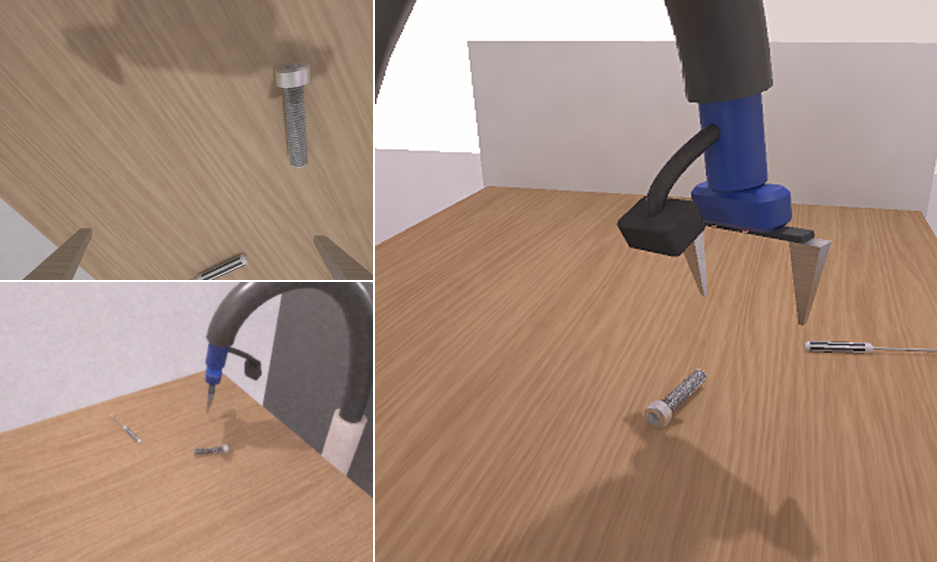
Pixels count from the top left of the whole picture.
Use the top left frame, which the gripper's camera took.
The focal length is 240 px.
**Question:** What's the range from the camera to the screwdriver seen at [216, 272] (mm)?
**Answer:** Somewhere near 315 mm.

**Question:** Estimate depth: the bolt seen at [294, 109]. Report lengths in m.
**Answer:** 0.197 m or so.

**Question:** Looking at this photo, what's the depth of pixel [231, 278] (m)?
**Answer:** 0.332 m.

